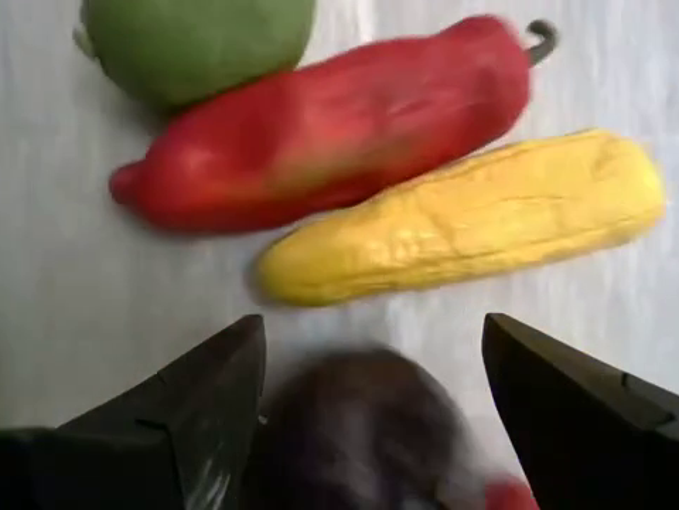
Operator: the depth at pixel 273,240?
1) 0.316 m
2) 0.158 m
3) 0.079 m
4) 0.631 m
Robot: 2
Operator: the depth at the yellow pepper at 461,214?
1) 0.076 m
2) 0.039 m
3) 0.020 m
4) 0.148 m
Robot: 4
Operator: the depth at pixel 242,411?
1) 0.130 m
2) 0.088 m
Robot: 2
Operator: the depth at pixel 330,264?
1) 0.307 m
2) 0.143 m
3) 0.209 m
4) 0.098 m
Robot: 2
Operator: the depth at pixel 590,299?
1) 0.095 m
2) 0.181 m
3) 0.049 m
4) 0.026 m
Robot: 2
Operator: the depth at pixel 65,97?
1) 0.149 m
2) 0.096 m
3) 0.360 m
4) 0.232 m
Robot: 1
